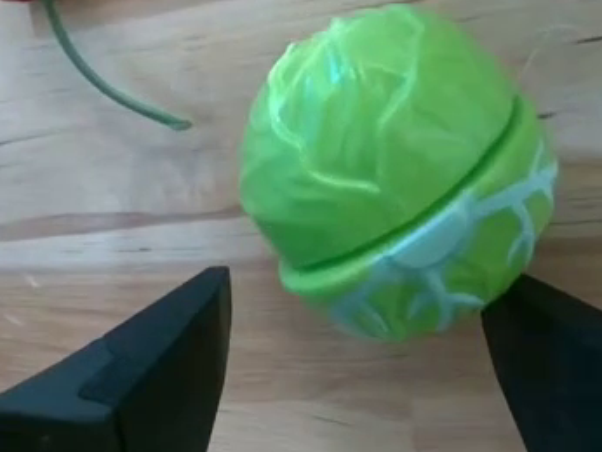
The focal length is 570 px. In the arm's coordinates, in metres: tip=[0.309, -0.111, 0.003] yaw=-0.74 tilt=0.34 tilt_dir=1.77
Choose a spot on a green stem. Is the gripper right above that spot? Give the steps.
Green stem: at (80, 61)
Spot straight below the gripper: (361, 289)
Error right in the picture ≈ -0.065 m
Error up in the picture ≈ 0.044 m
Picture right, in the arm's axes = (cos(yaw), sin(yaw)) = (cos(-0.74), sin(-0.74)) = (0.738, -0.674)
Picture up, in the arm's axes = (-sin(yaw), cos(yaw)) = (0.674, 0.738)
Move = error right * picture right + error up * picture up = -0.065 * (0.738, -0.674) + 0.044 * (0.674, 0.738) = (-0.018, 0.076) m
New position = tip + move = (0.309, -0.111) + (-0.018, 0.076) = (0.291, -0.035) m
Length of the move = sqrt((-0.018)^2 + 0.076^2) = 0.078 m
Lined up (within 0.02 m)? 0.078 >= 0.02, so no
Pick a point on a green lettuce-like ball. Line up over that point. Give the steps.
Green lettuce-like ball: at (394, 174)
Spot straight below the gripper: (361, 289)
Error right in the picture ≈ 0.009 m
Error up in the picture ≈ 0.026 m
Picture right, in the arm's axes = (cos(yaw), sin(yaw)) = (cos(-0.74), sin(-0.74)) = (0.738, -0.674)
Picture up, in the arm's axes = (-sin(yaw), cos(yaw)) = (0.674, 0.738)
Move = error right * picture right + error up * picture up = 0.009 * (0.738, -0.674) + 0.026 * (0.674, 0.738) = (0.024, 0.013) m
New position = tip + move = (0.309, -0.111) + (0.024, 0.013) = (0.333, -0.098) m
Length of the move = sqrt(0.024^2 + 0.013^2) = 0.027 m
Lined up before the move (within 0.02 m)? 0.027 >= 0.02, so no
